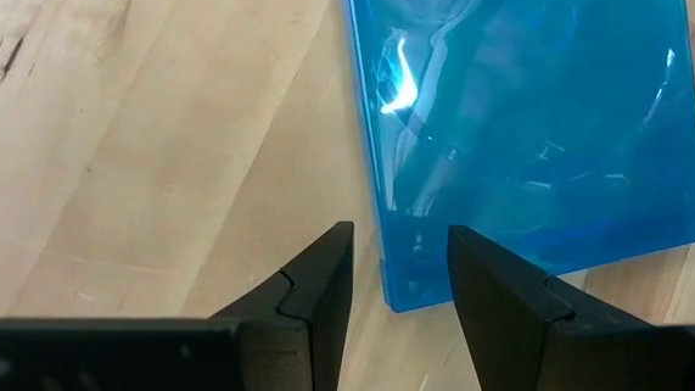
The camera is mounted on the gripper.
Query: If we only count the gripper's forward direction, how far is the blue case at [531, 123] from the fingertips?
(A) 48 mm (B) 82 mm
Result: (A) 48 mm
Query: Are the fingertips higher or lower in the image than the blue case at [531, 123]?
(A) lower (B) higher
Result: (A) lower
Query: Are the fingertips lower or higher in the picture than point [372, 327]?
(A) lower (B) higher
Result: (B) higher
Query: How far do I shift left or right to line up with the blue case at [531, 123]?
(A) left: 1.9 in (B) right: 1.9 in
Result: (B) right: 1.9 in
